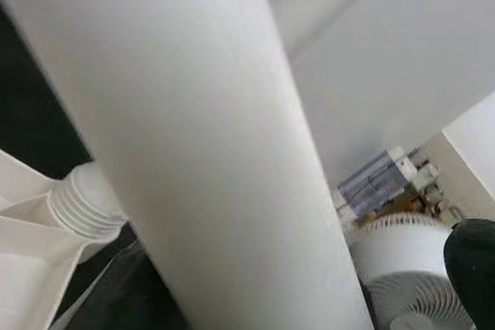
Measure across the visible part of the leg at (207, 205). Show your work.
Actual size ~ 3.3 cm
Edge pixels: (142, 243), (313, 145)
Size in pixels = sqrt((313 - 142)**2 + (243 - 145)**2) = 197 px
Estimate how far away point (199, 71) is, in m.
0.055
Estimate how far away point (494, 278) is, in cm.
7.8
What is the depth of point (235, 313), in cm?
6.5
